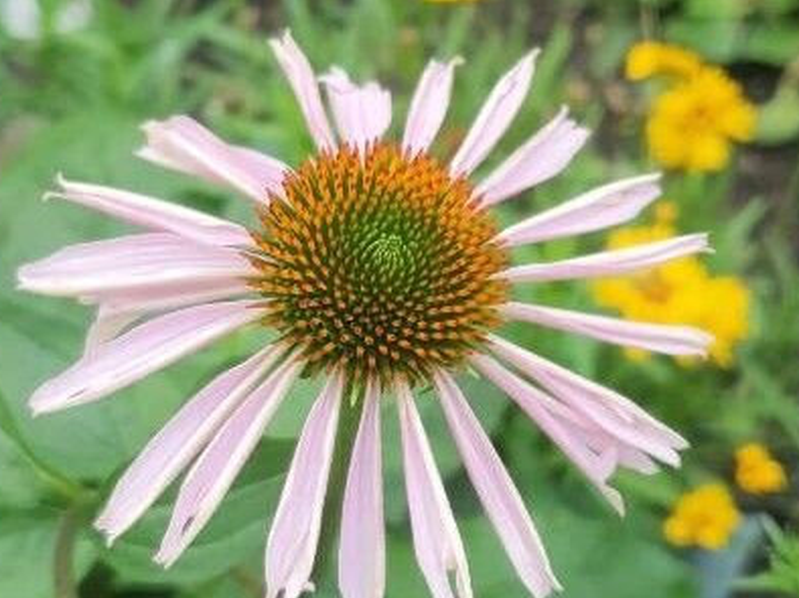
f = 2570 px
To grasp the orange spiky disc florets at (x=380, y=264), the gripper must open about 3.1 cm.
